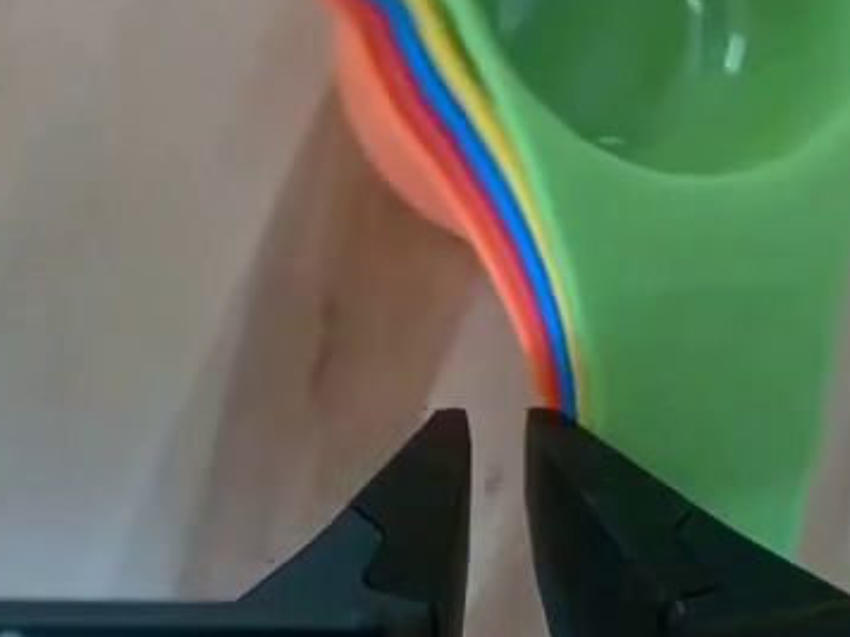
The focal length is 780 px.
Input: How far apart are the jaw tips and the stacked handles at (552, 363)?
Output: About 1.6 cm.
